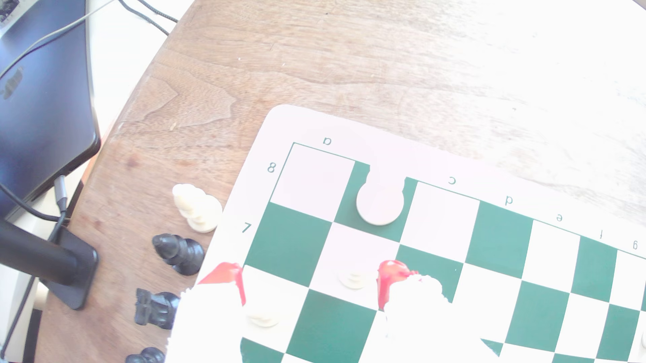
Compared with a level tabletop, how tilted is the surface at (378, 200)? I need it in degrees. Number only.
4
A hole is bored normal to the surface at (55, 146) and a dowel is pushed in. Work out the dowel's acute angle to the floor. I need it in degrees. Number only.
90
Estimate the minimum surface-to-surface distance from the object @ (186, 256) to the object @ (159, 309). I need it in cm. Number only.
1.3
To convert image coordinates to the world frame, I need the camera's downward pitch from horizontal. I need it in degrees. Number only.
70
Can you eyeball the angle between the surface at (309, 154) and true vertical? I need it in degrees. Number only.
89
